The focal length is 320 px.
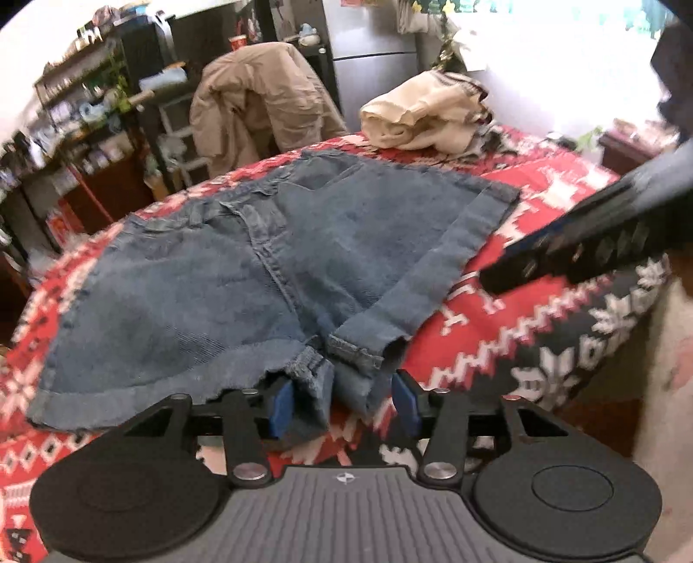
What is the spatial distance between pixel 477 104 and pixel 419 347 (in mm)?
373

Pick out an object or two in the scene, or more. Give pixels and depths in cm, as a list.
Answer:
- red patterned blanket (520,312): 20.9 cm
- beige jacket (260,113): 99.3 cm
- crumpled cream garment (429,113): 37.7 cm

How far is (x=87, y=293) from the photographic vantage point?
27.4cm

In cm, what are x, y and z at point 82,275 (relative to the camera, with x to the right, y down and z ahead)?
(-39.6, -4.0, 36.2)

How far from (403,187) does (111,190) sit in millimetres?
1696

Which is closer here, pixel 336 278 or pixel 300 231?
pixel 336 278

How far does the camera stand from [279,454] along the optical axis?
0.164 meters

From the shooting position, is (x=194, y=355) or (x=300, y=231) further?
(x=300, y=231)

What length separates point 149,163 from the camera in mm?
1366

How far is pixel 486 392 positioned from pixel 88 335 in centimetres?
34.1

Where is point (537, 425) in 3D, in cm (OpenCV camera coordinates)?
(5.4, 3.5, 7.5)

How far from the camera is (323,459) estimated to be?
0.162 metres

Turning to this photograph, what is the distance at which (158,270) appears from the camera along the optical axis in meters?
0.293

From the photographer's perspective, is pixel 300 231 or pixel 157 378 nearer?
pixel 157 378

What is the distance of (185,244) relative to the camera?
1.079ft

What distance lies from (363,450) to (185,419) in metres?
0.112

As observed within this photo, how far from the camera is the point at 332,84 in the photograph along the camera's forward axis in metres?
1.353

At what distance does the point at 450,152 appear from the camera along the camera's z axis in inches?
16.34
